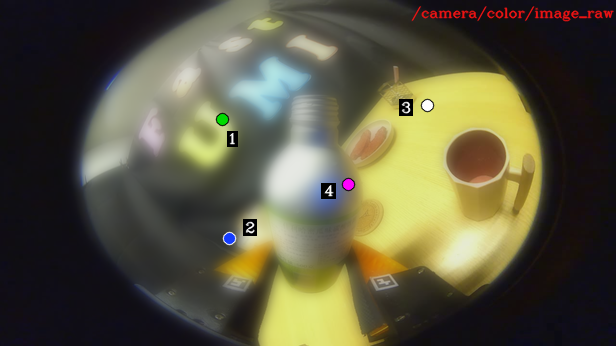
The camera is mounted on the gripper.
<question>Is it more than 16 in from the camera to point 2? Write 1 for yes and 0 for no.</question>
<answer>1</answer>
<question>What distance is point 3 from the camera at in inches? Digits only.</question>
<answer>13.9</answer>
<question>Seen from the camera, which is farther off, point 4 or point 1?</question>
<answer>point 1</answer>
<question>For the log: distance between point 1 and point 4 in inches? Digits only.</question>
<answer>31.0</answer>
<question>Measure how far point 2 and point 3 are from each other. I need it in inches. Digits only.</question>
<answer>46.6</answer>
